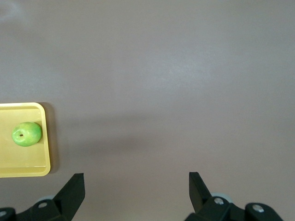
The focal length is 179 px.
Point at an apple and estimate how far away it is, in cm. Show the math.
Position in the image: (27, 134)
Endpoints: (27, 122), (27, 146)
Span in the image = 146 - 122 = 24 px
Actual span ~ 8.0 cm
Distance from the camera = focal length * actual span / span in the image = 179 * 8.0 / 24 = 59.7 cm
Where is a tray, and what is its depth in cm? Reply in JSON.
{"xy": [28, 162], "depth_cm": 64.9}
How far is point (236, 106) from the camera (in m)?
0.613
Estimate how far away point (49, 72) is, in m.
0.612
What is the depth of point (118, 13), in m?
0.585
